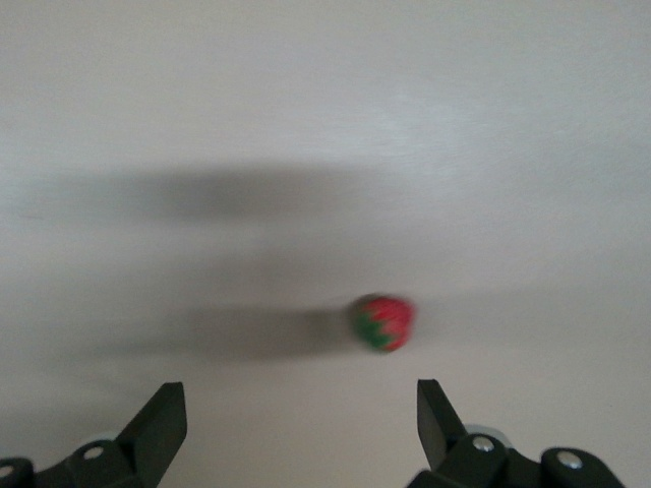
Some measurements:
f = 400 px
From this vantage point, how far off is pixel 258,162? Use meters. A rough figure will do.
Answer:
0.22m
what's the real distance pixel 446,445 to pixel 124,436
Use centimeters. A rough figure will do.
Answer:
9cm
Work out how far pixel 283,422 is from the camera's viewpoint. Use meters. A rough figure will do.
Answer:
0.25m
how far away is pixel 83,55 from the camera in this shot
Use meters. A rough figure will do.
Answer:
0.21m
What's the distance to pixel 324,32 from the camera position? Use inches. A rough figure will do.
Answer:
8in
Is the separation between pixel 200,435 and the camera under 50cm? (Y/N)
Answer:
Y
